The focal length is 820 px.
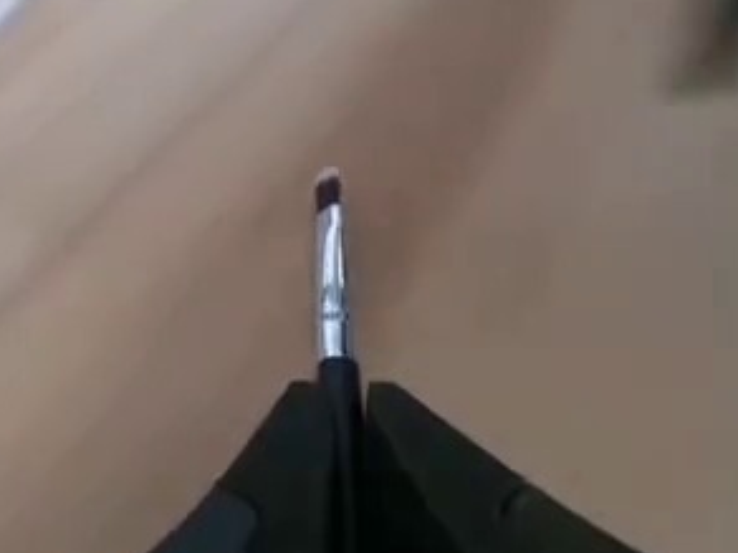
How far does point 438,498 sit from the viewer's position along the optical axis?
0.242 feet

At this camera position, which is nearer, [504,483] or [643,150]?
[504,483]

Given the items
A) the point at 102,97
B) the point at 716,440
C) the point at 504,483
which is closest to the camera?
the point at 504,483

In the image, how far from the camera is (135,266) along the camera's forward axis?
105mm

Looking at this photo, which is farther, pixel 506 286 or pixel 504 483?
pixel 506 286

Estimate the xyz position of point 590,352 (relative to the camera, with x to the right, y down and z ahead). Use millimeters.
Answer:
(27, 9, 105)

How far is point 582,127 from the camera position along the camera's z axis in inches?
5.07

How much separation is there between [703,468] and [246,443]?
52 mm

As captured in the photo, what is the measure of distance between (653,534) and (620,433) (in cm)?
1.2

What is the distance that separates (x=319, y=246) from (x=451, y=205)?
0.020 meters

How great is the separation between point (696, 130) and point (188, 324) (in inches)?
3.26

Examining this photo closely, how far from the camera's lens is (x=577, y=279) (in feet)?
0.366

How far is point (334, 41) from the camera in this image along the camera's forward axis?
13.5 centimetres

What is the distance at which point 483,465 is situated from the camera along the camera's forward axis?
80 mm

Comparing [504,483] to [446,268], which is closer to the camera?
[504,483]

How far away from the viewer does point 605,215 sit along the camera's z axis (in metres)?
0.119

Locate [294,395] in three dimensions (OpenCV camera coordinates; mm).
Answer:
(-9, 14, 98)

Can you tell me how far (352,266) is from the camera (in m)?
0.109

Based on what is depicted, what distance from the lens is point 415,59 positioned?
13.4cm

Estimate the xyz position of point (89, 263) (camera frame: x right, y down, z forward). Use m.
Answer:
(-0.037, -0.002, 0.104)

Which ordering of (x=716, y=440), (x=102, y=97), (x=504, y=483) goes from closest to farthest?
(x=504, y=483) → (x=716, y=440) → (x=102, y=97)

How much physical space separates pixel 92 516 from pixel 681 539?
6.4 centimetres
